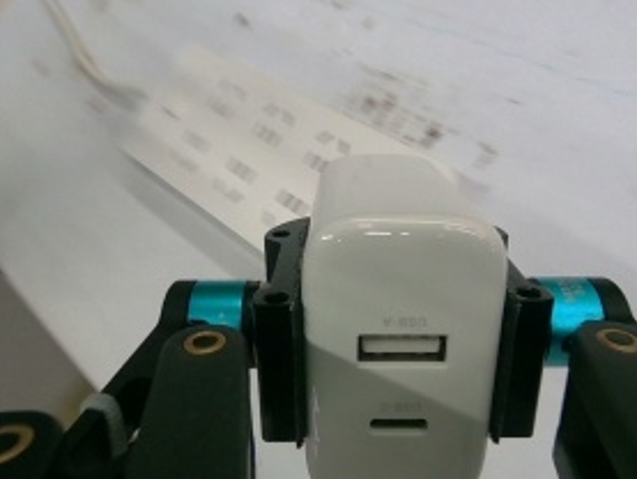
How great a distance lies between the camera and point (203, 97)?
1.034ft

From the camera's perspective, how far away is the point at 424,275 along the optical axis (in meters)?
0.073

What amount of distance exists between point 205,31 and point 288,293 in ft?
1.146

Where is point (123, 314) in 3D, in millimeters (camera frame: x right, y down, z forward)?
(-126, 48, 326)

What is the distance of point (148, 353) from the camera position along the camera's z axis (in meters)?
0.078

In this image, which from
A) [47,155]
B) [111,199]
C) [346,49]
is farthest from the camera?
[47,155]

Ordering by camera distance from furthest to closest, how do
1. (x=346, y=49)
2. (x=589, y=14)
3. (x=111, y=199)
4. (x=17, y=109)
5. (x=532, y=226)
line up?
(x=17, y=109)
(x=111, y=199)
(x=346, y=49)
(x=589, y=14)
(x=532, y=226)

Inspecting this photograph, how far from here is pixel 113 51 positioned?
1.349ft

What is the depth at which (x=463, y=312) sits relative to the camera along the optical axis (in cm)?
7.5

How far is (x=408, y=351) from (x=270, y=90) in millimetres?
246

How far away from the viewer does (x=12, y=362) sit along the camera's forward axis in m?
1.369

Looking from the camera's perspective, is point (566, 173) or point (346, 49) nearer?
point (566, 173)

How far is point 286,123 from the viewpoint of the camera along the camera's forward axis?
0.284 metres

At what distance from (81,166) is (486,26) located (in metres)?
0.303

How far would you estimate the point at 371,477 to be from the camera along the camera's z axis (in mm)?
86

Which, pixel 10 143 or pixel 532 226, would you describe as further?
pixel 10 143

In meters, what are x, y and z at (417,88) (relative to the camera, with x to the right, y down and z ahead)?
(0.058, -0.088, 0.290)

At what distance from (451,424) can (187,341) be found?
1.75 inches

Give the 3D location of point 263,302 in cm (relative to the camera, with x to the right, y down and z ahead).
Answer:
(-0.8, 1.0, 7.8)

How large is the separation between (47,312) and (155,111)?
0.160 metres

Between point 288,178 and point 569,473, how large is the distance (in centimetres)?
21.8

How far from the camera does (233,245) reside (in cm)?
30.9
